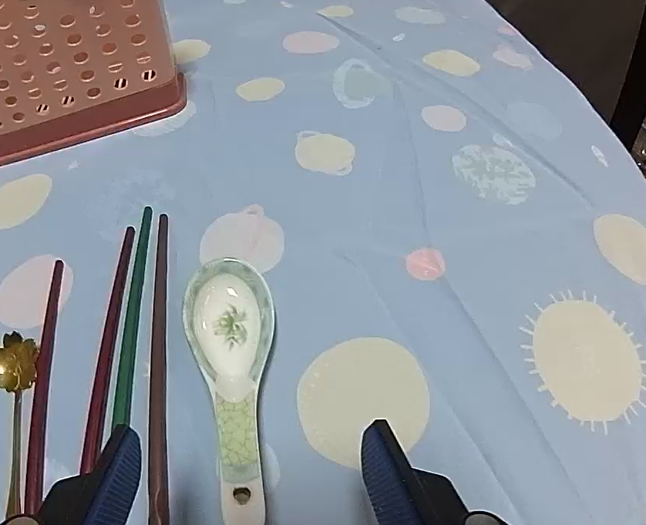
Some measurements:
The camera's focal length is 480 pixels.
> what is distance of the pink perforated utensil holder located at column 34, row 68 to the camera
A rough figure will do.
Its depth is about 244 millimetres.
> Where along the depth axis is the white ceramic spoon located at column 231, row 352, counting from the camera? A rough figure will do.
188 millimetres from the camera.
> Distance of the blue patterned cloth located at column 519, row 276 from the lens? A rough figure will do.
It's about 217 millimetres away.
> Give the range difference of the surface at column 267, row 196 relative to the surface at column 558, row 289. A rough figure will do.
Something like 36 millimetres.
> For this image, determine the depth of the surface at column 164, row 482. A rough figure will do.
155 millimetres from the camera.
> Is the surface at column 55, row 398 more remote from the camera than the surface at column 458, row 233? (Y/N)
N.
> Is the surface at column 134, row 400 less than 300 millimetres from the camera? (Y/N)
Y.
